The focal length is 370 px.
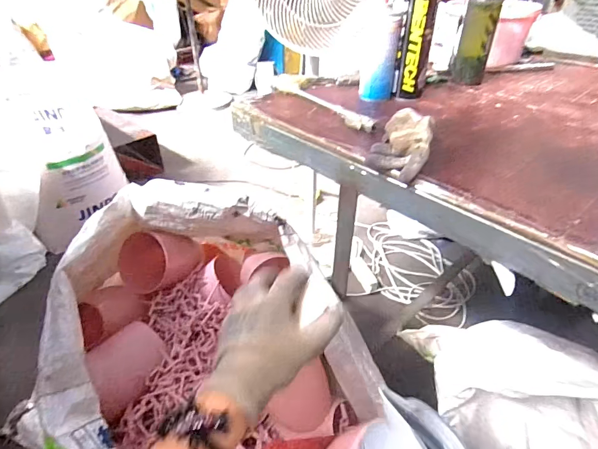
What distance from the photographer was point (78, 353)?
2.020ft

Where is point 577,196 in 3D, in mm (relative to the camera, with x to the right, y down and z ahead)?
(347, -34, 465)

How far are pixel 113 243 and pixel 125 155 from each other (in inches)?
53.09

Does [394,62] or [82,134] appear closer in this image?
[394,62]

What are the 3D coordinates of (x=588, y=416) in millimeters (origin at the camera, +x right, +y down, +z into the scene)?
(691, 458, 892)

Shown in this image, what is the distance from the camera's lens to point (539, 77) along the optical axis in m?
0.90

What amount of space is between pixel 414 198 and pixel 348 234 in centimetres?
15.0

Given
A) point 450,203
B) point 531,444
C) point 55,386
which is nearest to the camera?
point 450,203

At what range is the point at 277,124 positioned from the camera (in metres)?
0.66

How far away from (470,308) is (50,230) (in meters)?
1.52

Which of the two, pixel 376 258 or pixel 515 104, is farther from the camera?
pixel 376 258

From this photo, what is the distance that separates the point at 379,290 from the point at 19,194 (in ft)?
4.12

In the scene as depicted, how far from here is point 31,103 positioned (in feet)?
4.11

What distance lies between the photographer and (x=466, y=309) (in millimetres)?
1224

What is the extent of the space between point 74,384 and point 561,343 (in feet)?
2.90

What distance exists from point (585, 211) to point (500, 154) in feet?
0.51

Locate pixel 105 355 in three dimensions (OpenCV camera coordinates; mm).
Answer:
(-360, 243, 695)

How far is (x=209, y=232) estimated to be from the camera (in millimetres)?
892

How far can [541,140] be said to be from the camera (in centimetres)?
61.0

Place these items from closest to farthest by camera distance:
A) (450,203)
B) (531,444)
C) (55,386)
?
1. (450,203)
2. (55,386)
3. (531,444)

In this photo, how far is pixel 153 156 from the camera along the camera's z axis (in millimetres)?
2001

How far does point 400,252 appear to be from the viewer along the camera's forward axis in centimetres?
143.4

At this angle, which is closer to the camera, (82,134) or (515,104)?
(515,104)
